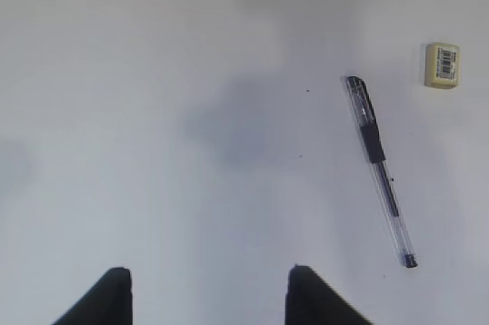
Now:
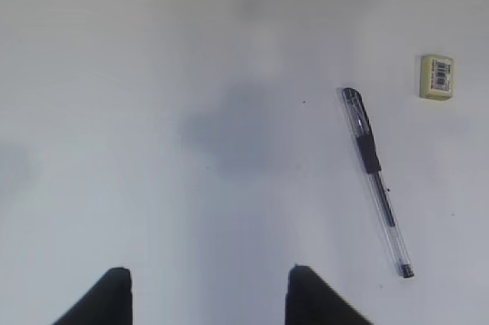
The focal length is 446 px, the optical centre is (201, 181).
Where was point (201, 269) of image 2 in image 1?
[205, 260]
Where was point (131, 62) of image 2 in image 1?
[132, 51]
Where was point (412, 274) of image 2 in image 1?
[415, 264]
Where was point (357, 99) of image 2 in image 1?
[362, 88]
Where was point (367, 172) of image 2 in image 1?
[371, 161]
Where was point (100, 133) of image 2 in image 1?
[102, 125]
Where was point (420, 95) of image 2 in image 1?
[425, 84]
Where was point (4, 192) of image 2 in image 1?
[5, 184]
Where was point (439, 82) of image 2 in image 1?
[444, 70]
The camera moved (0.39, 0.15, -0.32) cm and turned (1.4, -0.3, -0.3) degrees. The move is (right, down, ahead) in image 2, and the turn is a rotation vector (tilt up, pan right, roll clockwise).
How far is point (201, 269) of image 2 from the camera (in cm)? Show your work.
In image 1: (205, 260)
Lens distortion: small
Without the rotation = (205, 260) rotated by (-1.4, 0.3, 0.3) degrees = (207, 271)
Parallax in x = 207 − 201 = 6 px, too small to triangulate
Depth ≈ 32.3 cm
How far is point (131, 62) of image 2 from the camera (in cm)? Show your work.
In image 1: (132, 51)
Lens distortion: small
Without the rotation = (132, 51) rotated by (-1.4, 0.3, 0.3) degrees = (135, 62)
Parallax in x = 135 − 131 = 4 px, too small to triangulate
Depth ≈ 32.9 cm
